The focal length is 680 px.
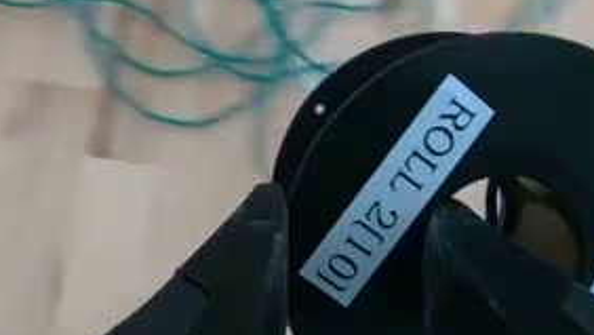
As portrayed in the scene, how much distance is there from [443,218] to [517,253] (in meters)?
0.013

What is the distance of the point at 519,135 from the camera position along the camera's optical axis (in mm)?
107

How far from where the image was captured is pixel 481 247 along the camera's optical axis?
0.279 ft

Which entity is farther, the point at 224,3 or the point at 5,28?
the point at 224,3

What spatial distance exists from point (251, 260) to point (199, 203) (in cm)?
23.8

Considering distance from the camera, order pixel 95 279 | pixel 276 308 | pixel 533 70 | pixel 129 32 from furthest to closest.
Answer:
pixel 129 32 → pixel 95 279 → pixel 533 70 → pixel 276 308

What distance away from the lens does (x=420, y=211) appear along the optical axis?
0.105 metres

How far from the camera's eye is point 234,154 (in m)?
0.322

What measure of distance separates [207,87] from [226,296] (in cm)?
26.3

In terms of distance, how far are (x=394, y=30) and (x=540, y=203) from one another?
0.826ft

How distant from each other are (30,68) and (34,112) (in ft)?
0.071

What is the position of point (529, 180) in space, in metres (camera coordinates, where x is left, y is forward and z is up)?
(-0.038, 0.113, -0.002)

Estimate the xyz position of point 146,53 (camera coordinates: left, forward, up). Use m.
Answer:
(0.073, 0.323, 0.055)

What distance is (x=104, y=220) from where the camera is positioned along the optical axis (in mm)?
303

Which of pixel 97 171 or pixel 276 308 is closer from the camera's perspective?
pixel 276 308

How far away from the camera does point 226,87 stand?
1.076 feet

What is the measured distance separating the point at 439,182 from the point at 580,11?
1.050 feet

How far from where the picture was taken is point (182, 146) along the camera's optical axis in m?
0.317

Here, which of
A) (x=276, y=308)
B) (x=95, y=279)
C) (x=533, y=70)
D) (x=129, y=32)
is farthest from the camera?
(x=129, y=32)

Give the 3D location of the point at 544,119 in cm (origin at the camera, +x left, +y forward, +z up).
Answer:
(-3.9, 10.8, 0.8)

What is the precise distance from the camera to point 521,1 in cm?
37.4

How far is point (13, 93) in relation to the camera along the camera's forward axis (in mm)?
306

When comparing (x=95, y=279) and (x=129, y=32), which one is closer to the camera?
(x=95, y=279)
